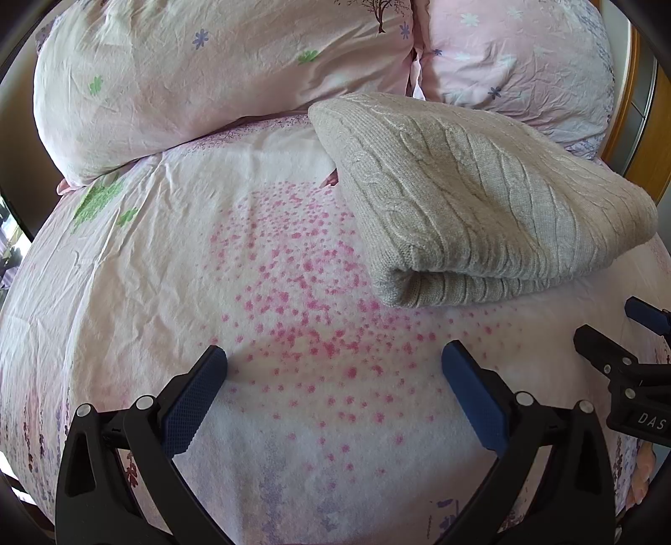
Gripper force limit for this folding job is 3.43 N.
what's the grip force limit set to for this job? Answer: The grip force limit is 3.43 N.
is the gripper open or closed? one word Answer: Open
Depth reading at pixel column 456, row 196 (centimeters)? Answer: 9.5
At what distance from the camera does pixel column 532, row 201 appear (centimeters)? Answer: 9.9
From where the camera is, is the pink floral bed sheet at column 209, row 260 the more distant one compared to pixel column 453, row 388? Write 1 for yes and 0 for no. Answer: 1
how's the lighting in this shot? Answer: bright and even
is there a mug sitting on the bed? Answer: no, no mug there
